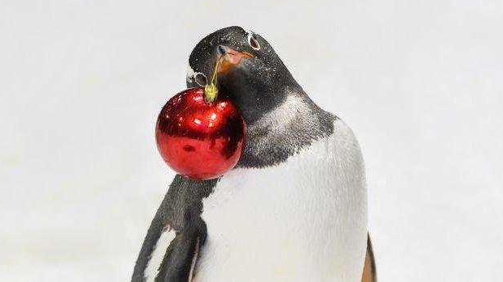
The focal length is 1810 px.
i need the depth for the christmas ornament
Roughly 1.48 meters
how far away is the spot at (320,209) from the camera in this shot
Roughly 1.53 meters
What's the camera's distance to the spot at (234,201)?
Roughly 1.52 meters
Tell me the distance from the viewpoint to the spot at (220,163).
Roughly 1.48 meters
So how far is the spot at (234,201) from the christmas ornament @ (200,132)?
Roughly 0.08 meters
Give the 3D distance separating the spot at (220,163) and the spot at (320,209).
Roughly 0.11 meters
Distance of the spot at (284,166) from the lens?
Roughly 1.52 meters
